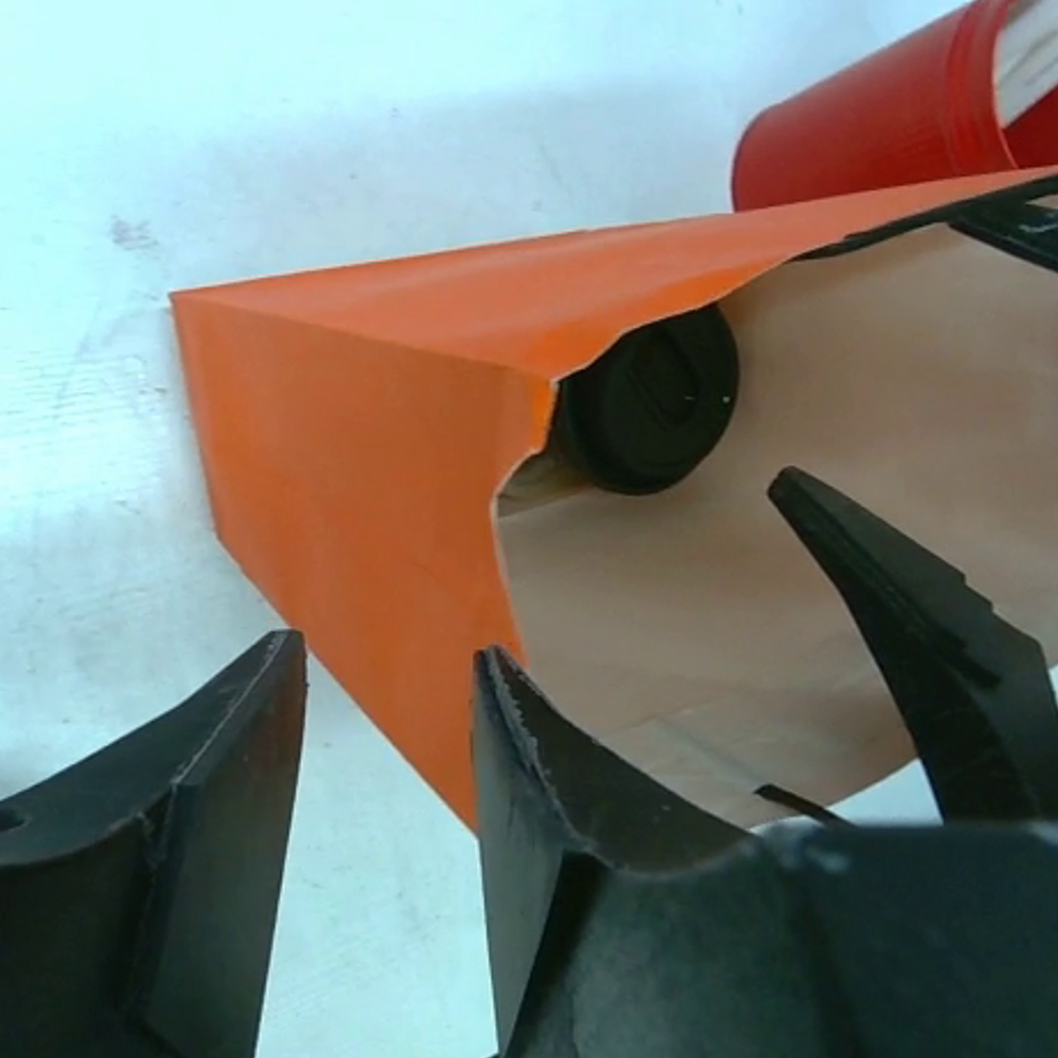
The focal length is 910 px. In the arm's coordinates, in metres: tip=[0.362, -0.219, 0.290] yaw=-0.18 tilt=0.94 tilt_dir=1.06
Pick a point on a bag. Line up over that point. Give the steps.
Bag: at (942, 359)
Going straight down, the gripper lands at: (167, 582)
Gap right in the image ≈ 0.214 m
Gap up in the image ≈ 0.079 m
Image right, in the arm's axes = (cos(yaw), sin(yaw)) = (cos(-0.18), sin(-0.18)) = (0.984, -0.179)
Image up, in the arm's axes = (-sin(yaw), cos(yaw)) = (0.179, 0.984)
Move = gap right × image right + gap up × image up = 0.214 × (0.984, -0.179) + 0.079 × (0.179, 0.984) = (0.225, 0.039) m
Goal = tip + move = (0.362, -0.219) + (0.225, 0.039) = (0.587, -0.180) m
Distance to move = √(0.225² + 0.039²) = 0.228 m
Already lined up (within 0.02 m)? 0.228 ≥ 0.02, so no
